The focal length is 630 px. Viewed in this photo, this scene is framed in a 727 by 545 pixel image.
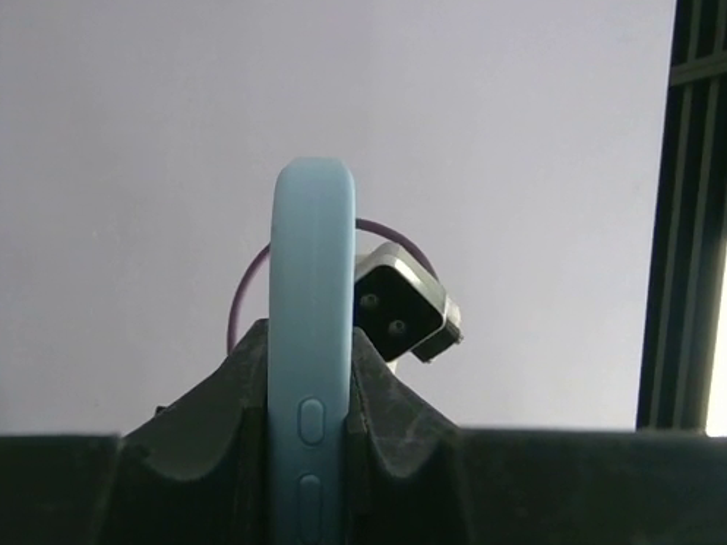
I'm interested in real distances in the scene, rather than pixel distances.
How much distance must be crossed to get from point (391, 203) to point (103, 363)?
454 mm

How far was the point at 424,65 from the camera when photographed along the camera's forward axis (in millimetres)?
865

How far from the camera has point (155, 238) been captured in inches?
32.87

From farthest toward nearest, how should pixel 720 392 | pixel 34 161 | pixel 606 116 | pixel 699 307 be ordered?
pixel 699 307 → pixel 720 392 → pixel 606 116 → pixel 34 161

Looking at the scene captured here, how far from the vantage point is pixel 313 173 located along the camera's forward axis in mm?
102

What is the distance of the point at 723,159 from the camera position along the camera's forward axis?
98.69 inches

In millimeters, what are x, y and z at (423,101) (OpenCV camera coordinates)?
(81, -236, 872)

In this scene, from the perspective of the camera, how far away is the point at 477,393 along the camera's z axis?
94.6 cm

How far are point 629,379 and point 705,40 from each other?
6.970ft

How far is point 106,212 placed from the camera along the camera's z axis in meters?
0.82

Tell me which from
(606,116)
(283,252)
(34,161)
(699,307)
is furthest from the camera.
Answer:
(699,307)

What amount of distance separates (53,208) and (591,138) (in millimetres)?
752

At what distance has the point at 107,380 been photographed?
85.0 cm

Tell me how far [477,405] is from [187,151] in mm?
551

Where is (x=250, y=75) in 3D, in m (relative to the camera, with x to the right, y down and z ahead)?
(-0.152, -0.265, 0.827)

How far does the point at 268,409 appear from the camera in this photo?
0.10 meters

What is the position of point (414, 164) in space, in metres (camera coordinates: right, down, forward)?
(0.069, -0.151, 0.882)

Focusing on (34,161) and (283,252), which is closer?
(283,252)

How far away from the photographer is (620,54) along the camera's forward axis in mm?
911

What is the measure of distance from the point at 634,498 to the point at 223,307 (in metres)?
0.86

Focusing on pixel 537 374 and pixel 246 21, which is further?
pixel 537 374

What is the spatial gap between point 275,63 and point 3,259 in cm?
44.6

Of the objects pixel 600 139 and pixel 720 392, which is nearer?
pixel 600 139
